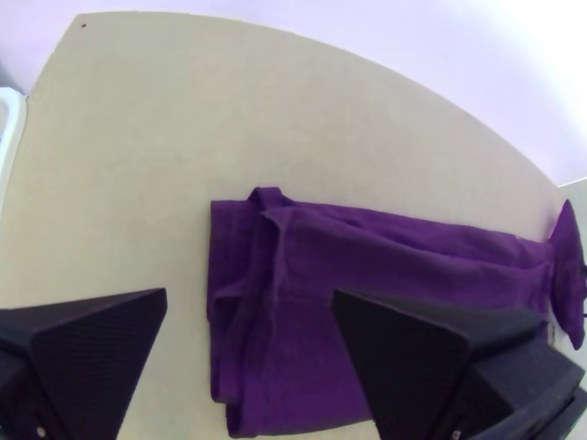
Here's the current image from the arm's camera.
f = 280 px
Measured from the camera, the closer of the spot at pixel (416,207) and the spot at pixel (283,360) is the spot at pixel (283,360).
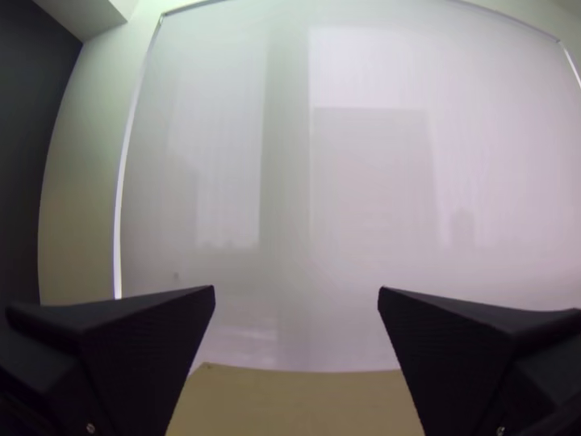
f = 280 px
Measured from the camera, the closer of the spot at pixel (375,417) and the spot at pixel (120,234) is the spot at pixel (375,417).
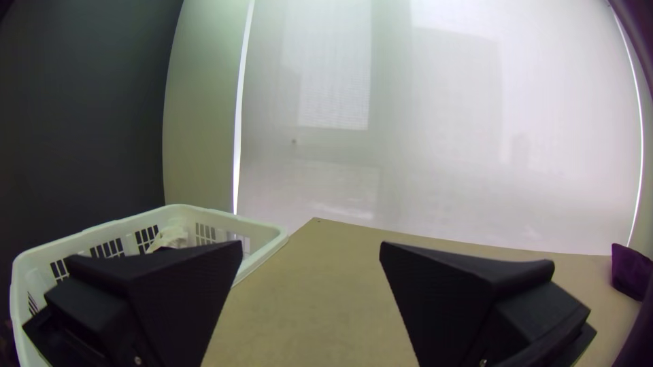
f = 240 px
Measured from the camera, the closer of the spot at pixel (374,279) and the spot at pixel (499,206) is the spot at pixel (374,279).
